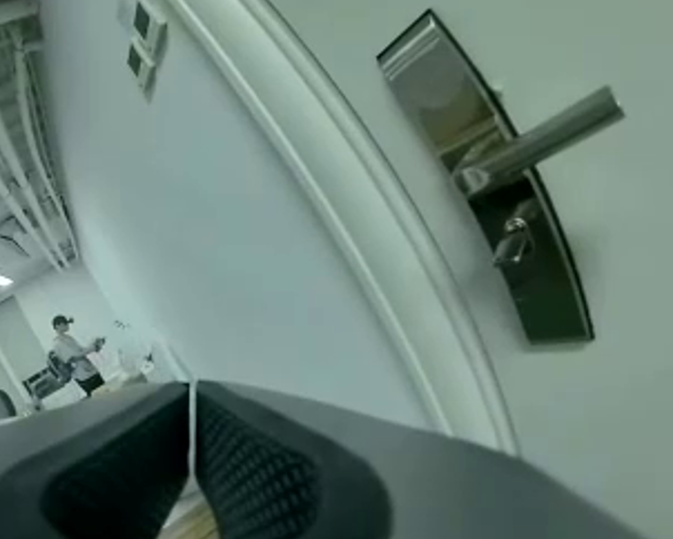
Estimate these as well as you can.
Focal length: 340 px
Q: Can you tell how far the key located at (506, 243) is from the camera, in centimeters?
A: 33.0 cm
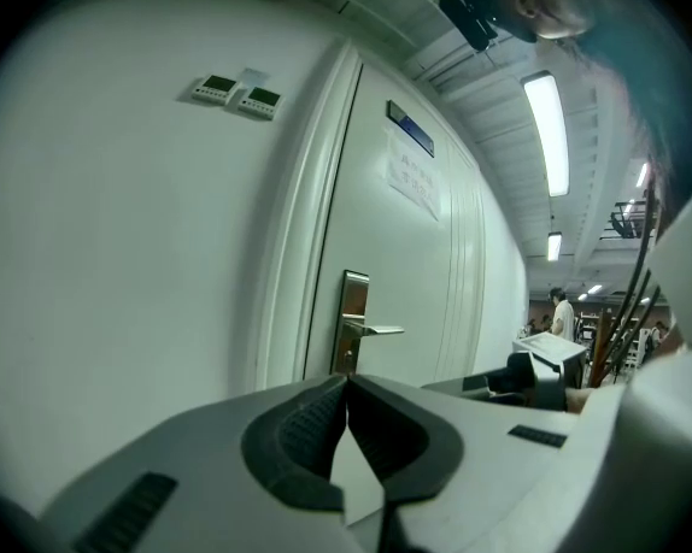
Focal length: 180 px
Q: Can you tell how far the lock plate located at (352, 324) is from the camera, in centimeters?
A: 40.6 cm
